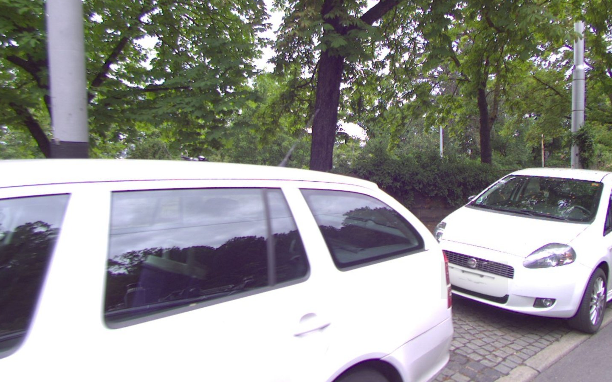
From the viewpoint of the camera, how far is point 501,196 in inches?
198

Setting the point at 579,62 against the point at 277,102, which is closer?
the point at 277,102

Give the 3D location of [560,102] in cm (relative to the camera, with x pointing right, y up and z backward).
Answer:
(1099, 365, -1770)

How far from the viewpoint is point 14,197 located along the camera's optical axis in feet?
4.04

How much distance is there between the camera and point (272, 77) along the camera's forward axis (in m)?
9.58

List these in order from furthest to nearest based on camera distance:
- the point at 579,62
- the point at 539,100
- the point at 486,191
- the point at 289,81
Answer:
the point at 539,100 → the point at 579,62 → the point at 289,81 → the point at 486,191

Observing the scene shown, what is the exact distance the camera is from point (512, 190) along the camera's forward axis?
496 cm

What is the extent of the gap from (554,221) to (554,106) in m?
17.9

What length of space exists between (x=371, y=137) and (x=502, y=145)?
2218 centimetres

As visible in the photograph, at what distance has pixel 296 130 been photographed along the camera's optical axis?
501 inches

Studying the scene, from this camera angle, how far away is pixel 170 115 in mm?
8944

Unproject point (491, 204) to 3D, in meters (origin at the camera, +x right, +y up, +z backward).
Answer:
(2.15, -0.15, -4.82)

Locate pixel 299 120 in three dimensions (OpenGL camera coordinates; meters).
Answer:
(-0.19, 2.06, -12.68)

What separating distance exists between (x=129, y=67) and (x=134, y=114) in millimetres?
3697

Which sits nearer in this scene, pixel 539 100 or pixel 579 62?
pixel 579 62

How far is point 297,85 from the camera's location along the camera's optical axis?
35.8 feet

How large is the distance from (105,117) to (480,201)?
752 cm

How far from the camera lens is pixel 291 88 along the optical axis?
11.0 m

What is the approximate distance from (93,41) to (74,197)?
2.44m

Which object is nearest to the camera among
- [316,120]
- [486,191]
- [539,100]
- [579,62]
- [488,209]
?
[488,209]

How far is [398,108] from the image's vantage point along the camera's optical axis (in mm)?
12563

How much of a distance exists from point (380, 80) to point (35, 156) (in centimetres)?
999
